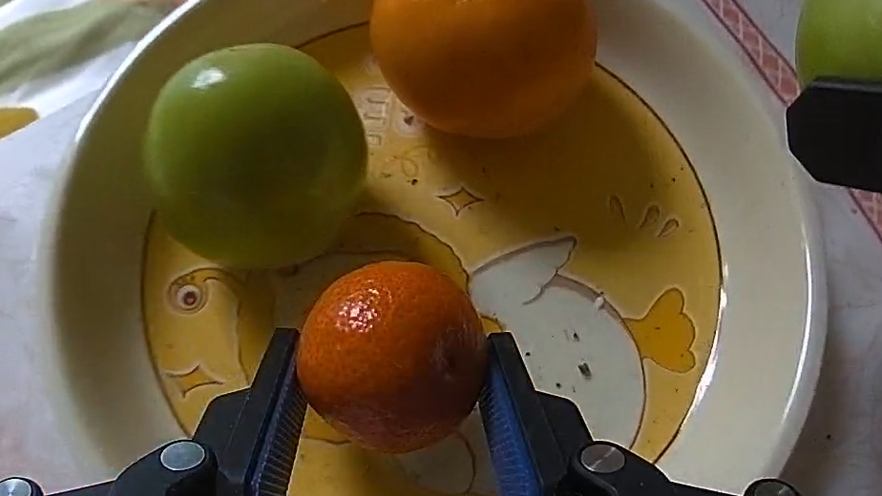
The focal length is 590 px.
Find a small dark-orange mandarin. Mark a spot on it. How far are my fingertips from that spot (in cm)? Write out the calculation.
Where the fingertips would meet: pixel (393, 350), depth ~ 13.1 cm
Small dark-orange mandarin: pixel (390, 355), depth ~ 9.5 cm
Forward = object depth - fingertip depth = 9.5 - 13.1 = -3.6 cm
Right of the fingertips ~ 0.0 cm
Down from the fingertips ~ -0.9 cm
Straight-line distance = sqrt(forward**2 + right**2 + down**2) = sqrt((-3.6)**2 + 0.0**2 + (-0.9)**2) = 3.7 cm
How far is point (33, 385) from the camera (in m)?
0.14
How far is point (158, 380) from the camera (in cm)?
13.6
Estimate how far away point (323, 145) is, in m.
0.12
